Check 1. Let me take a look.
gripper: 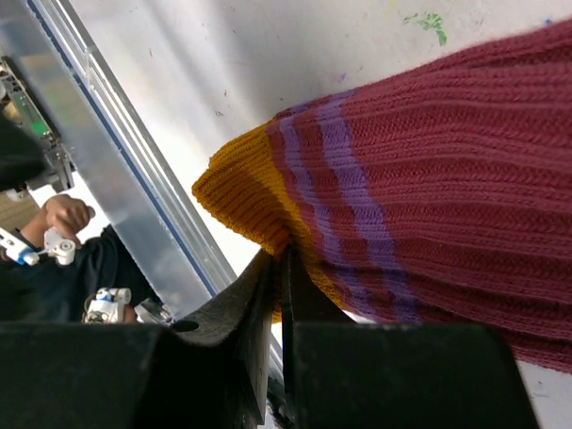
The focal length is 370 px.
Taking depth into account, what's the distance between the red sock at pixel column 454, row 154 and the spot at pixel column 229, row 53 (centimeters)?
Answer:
9.3 cm
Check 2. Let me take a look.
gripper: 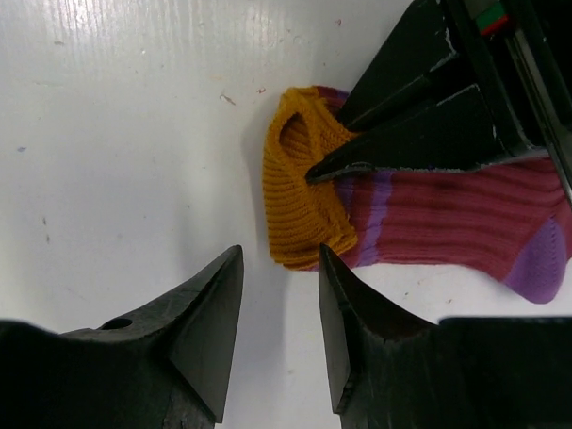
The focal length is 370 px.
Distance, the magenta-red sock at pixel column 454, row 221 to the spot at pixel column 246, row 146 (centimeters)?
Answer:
11.0 cm
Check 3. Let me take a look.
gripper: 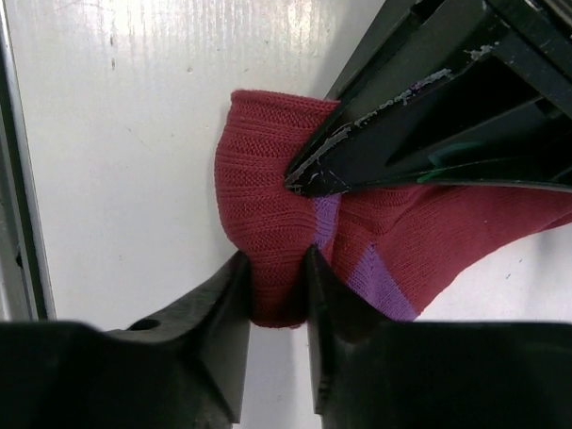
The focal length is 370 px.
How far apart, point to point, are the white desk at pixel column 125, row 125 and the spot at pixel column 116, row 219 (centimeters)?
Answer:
3.8 cm
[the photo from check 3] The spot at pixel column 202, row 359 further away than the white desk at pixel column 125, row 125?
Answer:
nope
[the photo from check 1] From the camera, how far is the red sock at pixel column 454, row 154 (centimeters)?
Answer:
7.6 cm
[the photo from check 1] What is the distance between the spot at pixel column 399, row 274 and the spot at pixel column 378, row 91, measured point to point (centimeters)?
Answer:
5.2 cm
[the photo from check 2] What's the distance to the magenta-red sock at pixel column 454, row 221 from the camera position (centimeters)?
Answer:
18.4 cm
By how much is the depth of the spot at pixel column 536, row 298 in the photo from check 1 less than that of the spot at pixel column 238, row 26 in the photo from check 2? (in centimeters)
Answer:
6.5 cm
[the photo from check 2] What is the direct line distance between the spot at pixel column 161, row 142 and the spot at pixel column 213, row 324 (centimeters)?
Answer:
8.4 cm
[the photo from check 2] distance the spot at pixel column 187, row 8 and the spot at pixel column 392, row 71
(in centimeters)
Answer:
8.1 cm
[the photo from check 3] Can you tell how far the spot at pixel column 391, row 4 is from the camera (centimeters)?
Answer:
10.7 cm
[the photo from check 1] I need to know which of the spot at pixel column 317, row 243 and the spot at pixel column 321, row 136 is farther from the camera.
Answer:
the spot at pixel column 317, row 243
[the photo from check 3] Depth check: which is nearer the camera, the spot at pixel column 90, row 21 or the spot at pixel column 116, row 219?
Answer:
the spot at pixel column 90, row 21
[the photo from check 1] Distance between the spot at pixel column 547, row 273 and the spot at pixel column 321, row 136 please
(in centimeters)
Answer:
6.1 cm
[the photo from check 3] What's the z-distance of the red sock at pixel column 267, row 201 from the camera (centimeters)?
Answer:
13.0 cm
